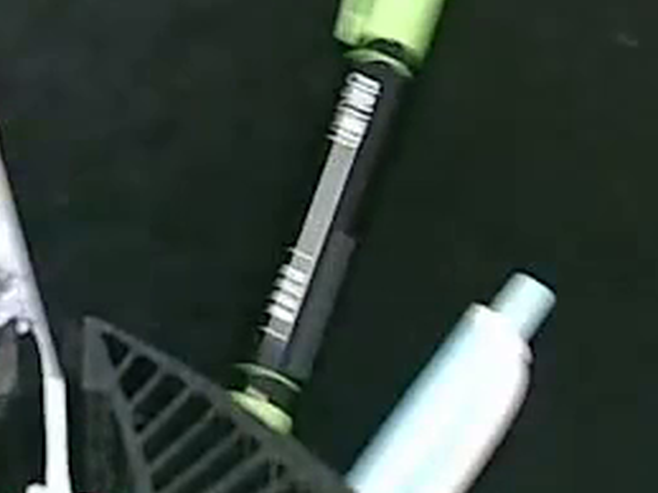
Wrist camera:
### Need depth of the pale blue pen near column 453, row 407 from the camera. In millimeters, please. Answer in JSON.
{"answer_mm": 187}

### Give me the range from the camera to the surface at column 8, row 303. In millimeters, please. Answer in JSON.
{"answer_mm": 178}

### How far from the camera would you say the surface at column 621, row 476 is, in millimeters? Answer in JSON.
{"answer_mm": 197}

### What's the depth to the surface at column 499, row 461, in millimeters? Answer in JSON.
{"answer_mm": 193}

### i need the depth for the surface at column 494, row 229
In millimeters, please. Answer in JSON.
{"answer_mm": 209}

